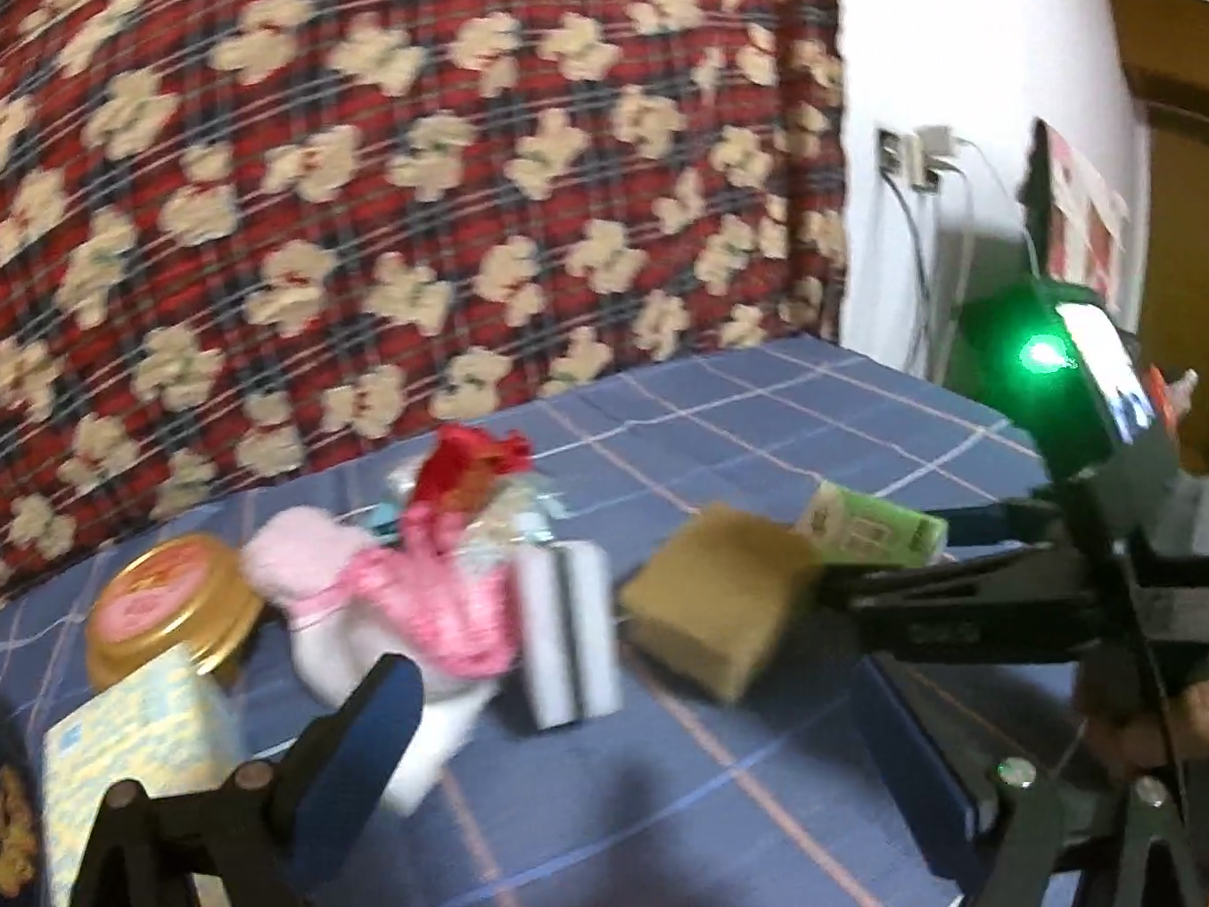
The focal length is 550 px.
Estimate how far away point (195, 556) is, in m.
0.212
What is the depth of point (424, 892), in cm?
13.5
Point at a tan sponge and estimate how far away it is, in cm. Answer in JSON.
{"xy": [723, 612], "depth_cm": 19.1}
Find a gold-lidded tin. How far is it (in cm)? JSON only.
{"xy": [170, 612], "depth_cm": 17.8}
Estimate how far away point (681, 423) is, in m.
0.432
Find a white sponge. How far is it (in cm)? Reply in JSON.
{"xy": [567, 634], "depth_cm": 17.2}
